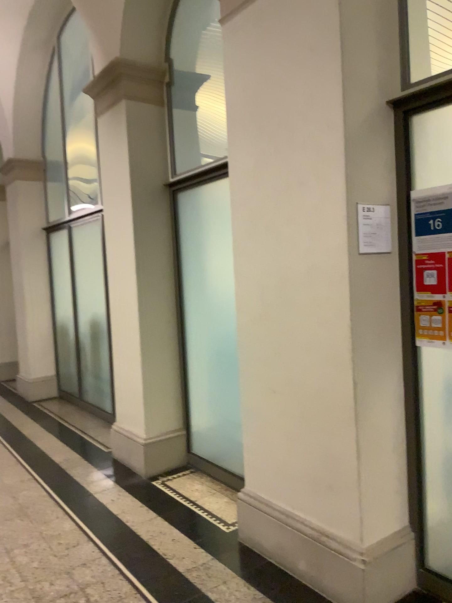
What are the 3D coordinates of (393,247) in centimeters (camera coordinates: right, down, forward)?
(74, -21, 221)

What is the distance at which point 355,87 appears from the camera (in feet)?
6.90

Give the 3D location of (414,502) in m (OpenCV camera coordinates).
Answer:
(0.86, 0.94, 2.27)

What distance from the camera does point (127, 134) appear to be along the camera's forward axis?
151 inches

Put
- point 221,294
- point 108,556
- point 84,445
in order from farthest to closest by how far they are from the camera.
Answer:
point 84,445 > point 221,294 > point 108,556

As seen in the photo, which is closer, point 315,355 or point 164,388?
point 315,355

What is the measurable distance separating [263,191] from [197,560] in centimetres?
192

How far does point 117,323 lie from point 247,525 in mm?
1956

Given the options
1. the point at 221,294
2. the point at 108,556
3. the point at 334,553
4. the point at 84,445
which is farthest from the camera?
the point at 84,445

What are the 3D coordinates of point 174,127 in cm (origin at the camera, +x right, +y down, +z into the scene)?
(-39, -130, 388)

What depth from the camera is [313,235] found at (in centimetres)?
225

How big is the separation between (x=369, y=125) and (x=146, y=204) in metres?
2.09

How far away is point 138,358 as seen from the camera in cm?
381

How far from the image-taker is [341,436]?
2.19m

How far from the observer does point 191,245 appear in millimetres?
4008

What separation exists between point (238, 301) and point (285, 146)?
2.75ft

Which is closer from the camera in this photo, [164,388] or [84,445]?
[164,388]

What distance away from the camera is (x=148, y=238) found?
12.6ft

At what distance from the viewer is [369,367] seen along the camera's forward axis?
7.06 feet

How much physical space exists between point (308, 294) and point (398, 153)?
0.73 meters

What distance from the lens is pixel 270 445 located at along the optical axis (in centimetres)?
259

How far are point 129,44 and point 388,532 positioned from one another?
361cm

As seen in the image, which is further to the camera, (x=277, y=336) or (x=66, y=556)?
(x=66, y=556)
